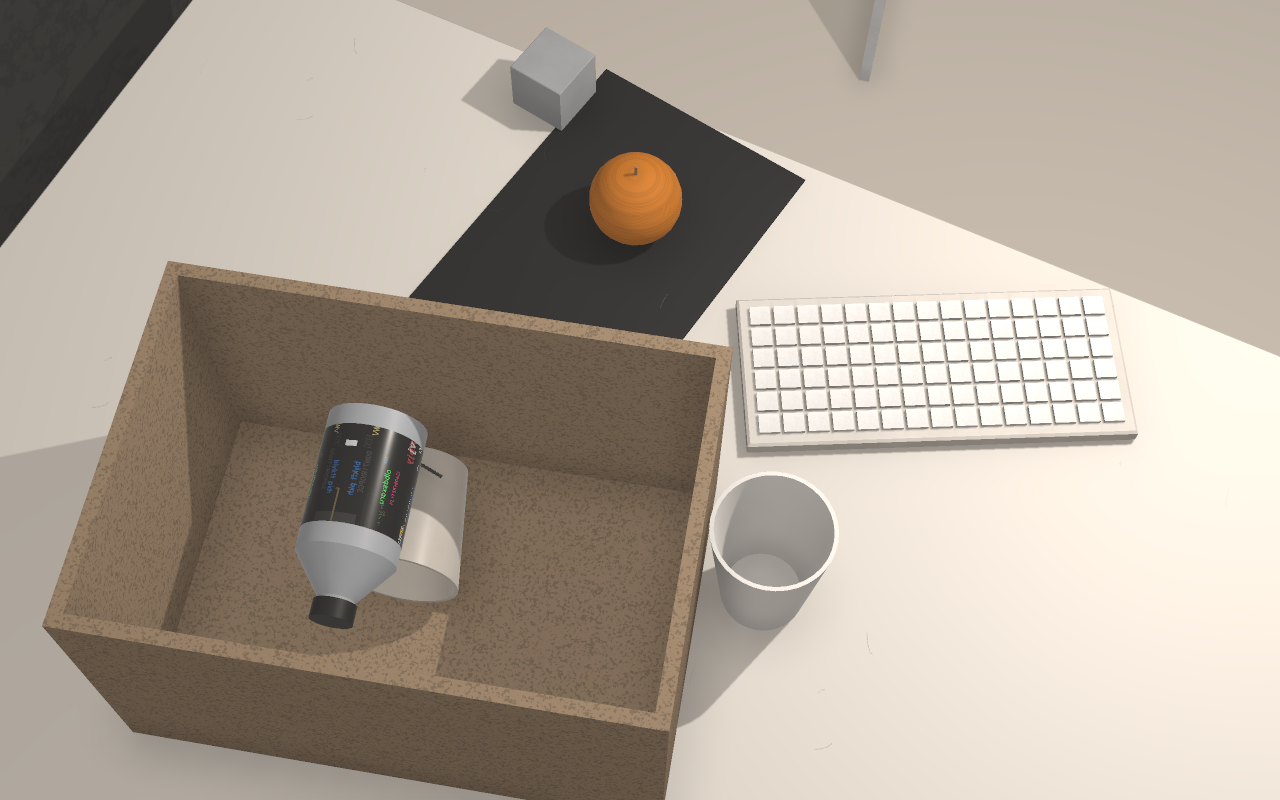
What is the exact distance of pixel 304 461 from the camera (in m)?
1.336

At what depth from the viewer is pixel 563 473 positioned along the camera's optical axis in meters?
1.334

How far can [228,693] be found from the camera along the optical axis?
110.8 cm

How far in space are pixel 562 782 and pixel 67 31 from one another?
0.838 metres

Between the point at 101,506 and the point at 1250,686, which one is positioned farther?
the point at 1250,686

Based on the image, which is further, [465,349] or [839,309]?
[839,309]

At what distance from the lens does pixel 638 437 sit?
4.126 feet

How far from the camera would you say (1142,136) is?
2.381m

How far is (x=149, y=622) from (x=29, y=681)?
121 millimetres

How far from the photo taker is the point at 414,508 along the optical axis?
4.048 feet

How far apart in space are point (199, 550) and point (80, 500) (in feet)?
0.347

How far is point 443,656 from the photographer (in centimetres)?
126.6

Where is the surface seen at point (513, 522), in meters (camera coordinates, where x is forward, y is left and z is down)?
(1.315, 0.095, 0.092)

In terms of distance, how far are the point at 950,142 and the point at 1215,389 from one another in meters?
1.054

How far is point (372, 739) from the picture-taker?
114.8 cm

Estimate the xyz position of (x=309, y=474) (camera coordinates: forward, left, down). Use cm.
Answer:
(133.1, 25.2, 5.7)

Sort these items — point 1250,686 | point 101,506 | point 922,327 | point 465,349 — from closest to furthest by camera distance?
1. point 101,506
2. point 465,349
3. point 1250,686
4. point 922,327
